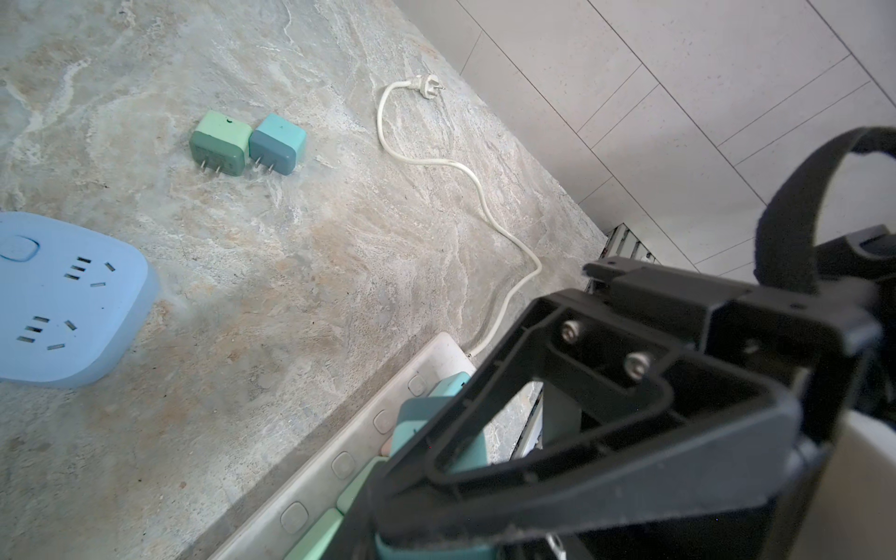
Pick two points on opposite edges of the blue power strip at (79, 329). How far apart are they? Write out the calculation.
Physical size ≈ 10.4 cm
Edge pixels: (79, 227), (79, 386)
Size in pixels = 386 − 227 = 159 px
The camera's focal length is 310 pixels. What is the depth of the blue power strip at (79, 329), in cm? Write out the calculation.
Distance = focal length × physical size / size in pixels = 310 × 10.4 / 159 = 20.3 cm
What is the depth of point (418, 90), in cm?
48.6
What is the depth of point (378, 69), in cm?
46.5
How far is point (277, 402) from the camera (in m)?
0.261
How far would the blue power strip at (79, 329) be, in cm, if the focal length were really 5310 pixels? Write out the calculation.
Distance = focal length × physical size / size in pixels = 5310 × 10.4 / 159 = 347.3 cm
